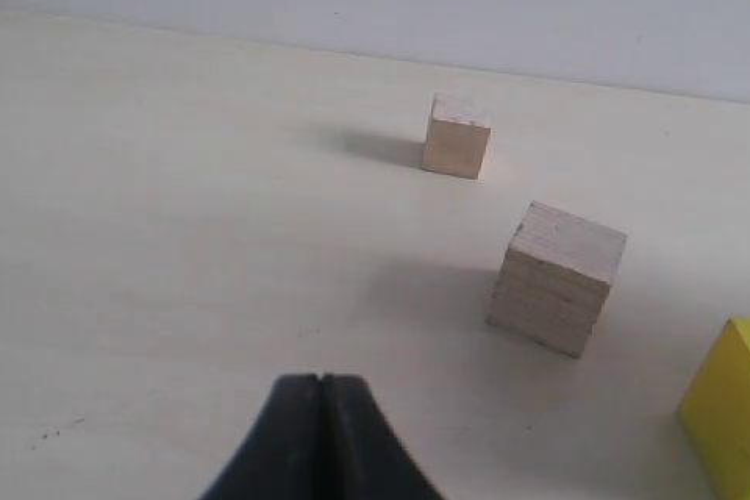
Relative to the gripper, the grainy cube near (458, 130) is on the right.
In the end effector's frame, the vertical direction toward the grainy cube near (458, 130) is down.
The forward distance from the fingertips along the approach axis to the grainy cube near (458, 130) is 38.9 cm.
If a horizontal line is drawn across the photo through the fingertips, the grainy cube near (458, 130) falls above it.
